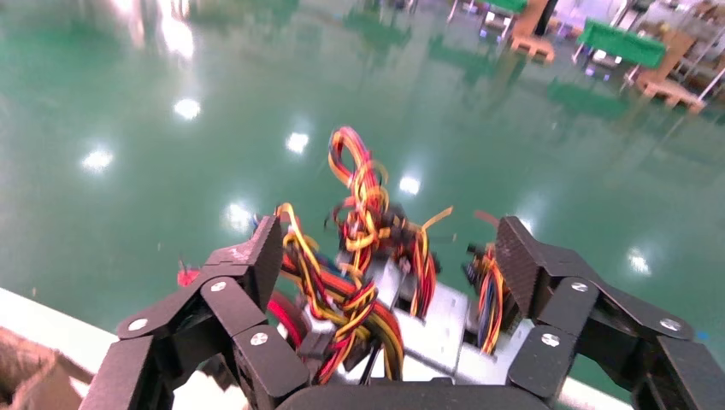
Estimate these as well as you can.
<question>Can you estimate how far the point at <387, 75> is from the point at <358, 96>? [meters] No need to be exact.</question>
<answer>0.58 m</answer>
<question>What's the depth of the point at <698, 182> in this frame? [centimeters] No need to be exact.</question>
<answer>308 cm</answer>
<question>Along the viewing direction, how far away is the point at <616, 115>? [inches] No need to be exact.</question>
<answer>149 in</answer>
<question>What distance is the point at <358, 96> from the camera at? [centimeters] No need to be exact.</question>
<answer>274 cm</answer>
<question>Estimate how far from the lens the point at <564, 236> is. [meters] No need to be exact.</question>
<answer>2.12 m</answer>
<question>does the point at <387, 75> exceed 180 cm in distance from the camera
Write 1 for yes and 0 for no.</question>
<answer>1</answer>
